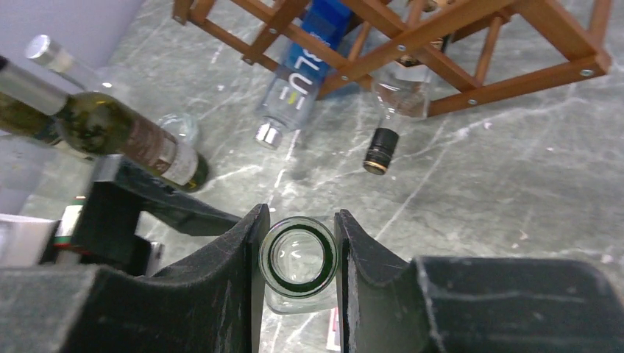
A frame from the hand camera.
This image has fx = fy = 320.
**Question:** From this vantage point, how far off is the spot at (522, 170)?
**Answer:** 39.0cm

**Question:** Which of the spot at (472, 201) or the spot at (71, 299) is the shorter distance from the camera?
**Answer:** the spot at (71, 299)

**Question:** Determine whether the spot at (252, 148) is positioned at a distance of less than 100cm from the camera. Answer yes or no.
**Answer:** yes

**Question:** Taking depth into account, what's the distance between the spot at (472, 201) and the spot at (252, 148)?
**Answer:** 32.7cm

